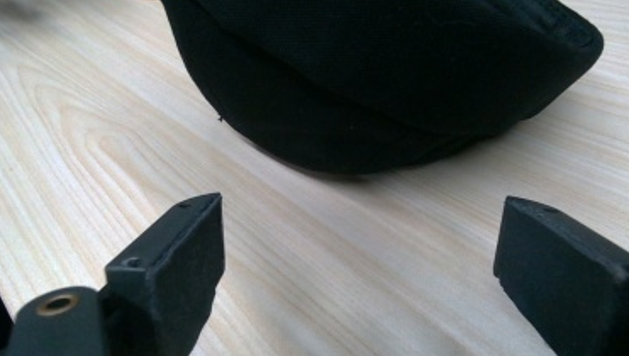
how far apart the surface at (109, 305) and the surface at (200, 280)
Answer in a sentence.
That's roughly 2 centimeters.
What's the camera's distance to the cap near (380, 66)? Tell me briefly.
About 12 centimeters from the camera.
How much distance separates the camera from the surface at (453, 339)? Tell me briefly.
Somewhere near 12 centimeters.
